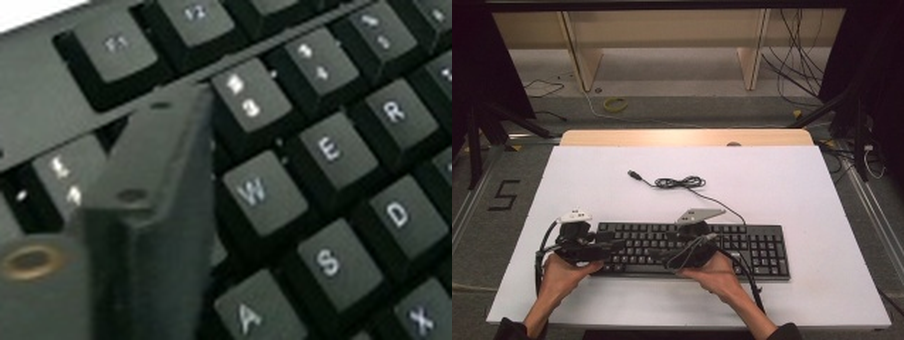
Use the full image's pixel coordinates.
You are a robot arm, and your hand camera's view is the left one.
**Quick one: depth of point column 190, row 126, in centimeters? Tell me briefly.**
Along the camera's viewing axis, point column 190, row 126 is 9.2 centimeters out.

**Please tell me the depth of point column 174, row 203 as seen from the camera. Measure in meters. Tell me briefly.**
Point column 174, row 203 lies at roughly 0.077 meters from the camera.

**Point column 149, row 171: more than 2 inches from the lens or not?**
yes

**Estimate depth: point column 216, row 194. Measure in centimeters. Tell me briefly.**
The range from the camera to point column 216, row 194 is 13.6 centimeters.

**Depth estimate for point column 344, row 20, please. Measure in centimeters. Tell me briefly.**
The depth of point column 344, row 20 is 15.6 centimeters.

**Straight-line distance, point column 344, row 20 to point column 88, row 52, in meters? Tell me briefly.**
Going straight from point column 344, row 20 to point column 88, row 52 covers 0.058 meters.

